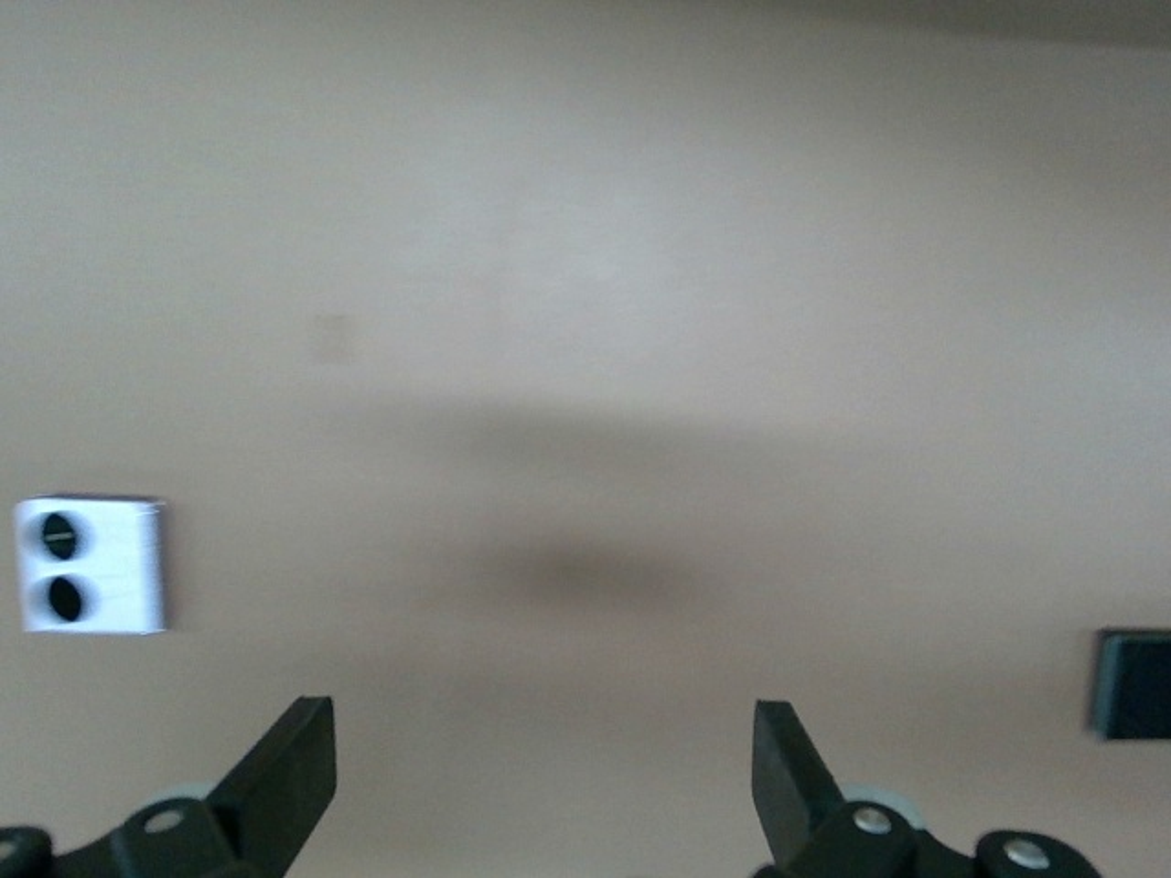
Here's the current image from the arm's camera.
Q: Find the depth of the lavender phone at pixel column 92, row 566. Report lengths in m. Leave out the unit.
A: 0.430
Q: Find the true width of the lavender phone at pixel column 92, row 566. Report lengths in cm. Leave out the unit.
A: 8.5
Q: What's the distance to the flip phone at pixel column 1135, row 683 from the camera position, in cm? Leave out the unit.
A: 45.7
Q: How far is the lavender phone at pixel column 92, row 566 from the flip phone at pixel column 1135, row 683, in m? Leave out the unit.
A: 0.664
